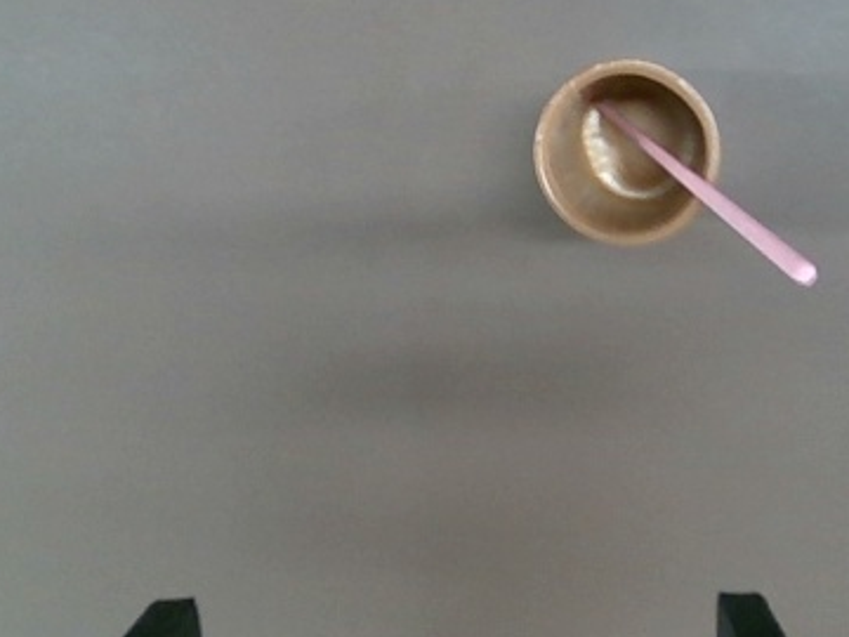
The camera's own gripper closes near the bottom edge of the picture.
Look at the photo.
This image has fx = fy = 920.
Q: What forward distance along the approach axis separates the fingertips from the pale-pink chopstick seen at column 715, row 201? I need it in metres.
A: Around 0.220 m
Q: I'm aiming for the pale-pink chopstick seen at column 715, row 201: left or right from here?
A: Right
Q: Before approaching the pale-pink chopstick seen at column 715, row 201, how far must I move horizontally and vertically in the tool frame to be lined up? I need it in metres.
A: 0.093 m right; 0.068 m up
